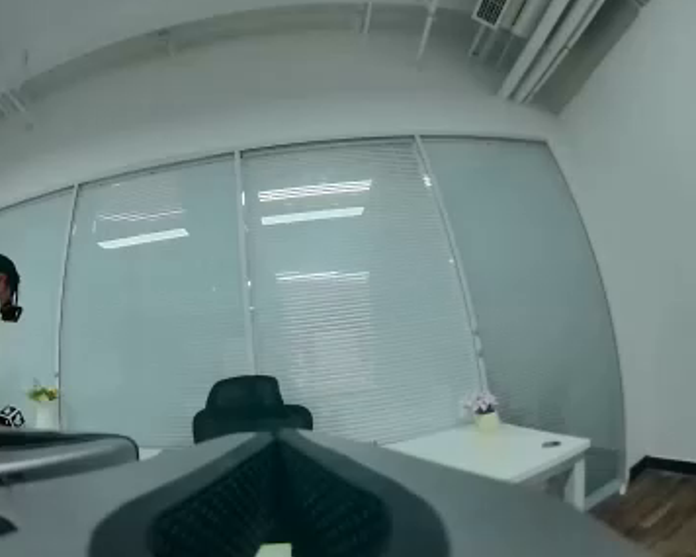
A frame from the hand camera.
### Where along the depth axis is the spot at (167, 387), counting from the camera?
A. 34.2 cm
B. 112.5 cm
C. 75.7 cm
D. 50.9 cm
B.

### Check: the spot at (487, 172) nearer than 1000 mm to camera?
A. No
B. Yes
A.

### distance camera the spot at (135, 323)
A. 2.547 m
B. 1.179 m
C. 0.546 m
B.

